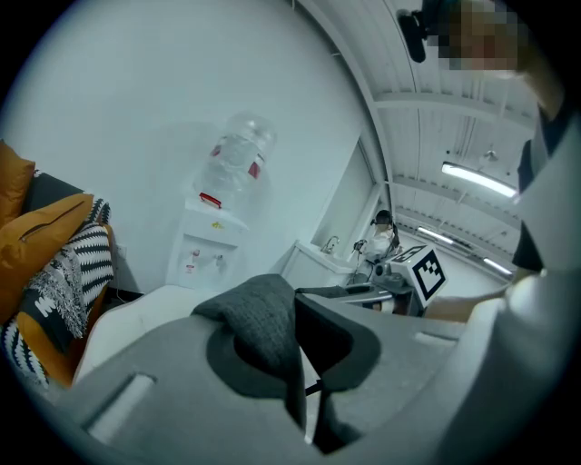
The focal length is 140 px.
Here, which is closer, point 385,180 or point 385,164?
point 385,164

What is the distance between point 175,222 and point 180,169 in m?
0.302

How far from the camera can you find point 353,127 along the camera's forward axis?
1.384 m

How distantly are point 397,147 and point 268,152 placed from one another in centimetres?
251.7

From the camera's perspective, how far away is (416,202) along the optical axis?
2908mm

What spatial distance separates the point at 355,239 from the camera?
107.68 inches

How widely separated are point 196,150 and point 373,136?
243.2cm

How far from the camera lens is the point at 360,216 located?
278.3cm

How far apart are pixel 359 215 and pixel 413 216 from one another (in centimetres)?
243.8

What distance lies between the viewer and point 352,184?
2.080 m

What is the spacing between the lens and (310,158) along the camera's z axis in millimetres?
1142

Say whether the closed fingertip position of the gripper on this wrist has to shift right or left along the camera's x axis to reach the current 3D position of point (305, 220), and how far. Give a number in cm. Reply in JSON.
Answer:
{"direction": "right", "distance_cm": 14.0}

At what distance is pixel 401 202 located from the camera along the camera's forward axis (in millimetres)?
3427

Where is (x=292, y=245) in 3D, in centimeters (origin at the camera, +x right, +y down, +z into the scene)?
(2.0, 16.2, 138.0)

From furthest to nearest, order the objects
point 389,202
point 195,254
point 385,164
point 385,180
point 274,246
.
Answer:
1. point 389,202
2. point 385,180
3. point 385,164
4. point 274,246
5. point 195,254

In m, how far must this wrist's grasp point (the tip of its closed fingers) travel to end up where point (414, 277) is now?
0.157

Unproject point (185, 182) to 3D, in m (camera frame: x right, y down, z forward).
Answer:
(-0.575, -0.261, 0.622)

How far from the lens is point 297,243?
4.517ft

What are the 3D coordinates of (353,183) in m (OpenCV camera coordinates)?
(1.035, -0.772, 2.086)

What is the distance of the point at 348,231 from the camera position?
255.2cm

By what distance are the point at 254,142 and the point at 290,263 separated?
1138 mm

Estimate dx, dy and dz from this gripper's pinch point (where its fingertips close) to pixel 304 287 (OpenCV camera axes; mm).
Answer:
(123, 499, 1138)

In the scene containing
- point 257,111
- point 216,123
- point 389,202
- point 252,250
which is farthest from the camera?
point 389,202

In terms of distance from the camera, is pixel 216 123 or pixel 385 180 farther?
pixel 385 180

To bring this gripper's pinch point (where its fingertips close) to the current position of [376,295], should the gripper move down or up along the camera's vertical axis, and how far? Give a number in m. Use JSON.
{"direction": "down", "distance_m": 0.035}

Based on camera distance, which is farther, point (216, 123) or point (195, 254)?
point (216, 123)

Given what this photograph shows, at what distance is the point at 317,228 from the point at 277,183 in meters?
0.757
